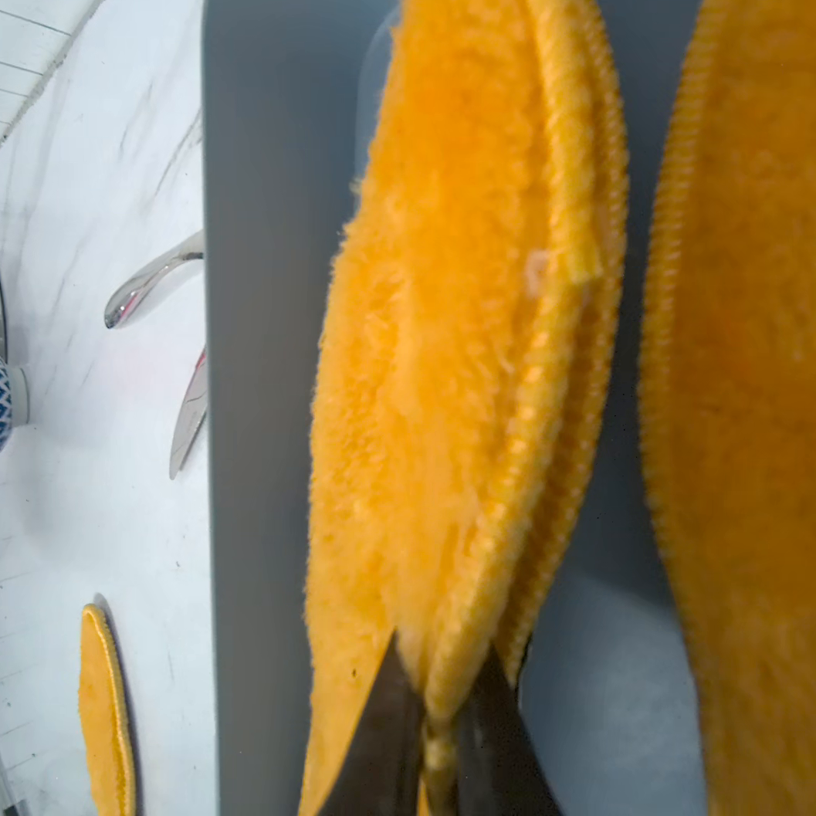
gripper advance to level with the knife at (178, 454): 13.5cm
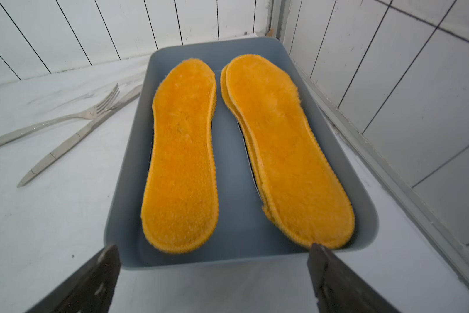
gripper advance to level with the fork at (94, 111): 20.8cm
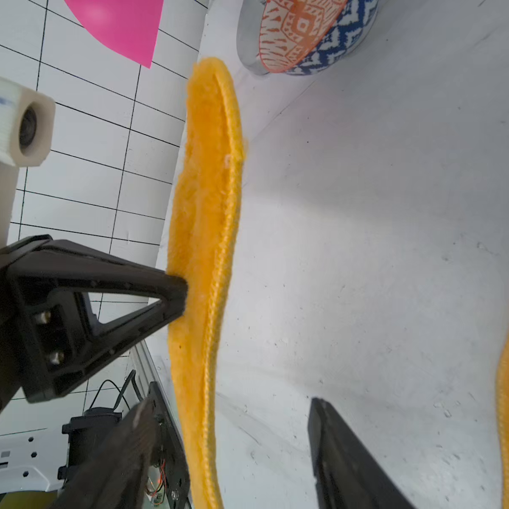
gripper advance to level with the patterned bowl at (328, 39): 17.9cm
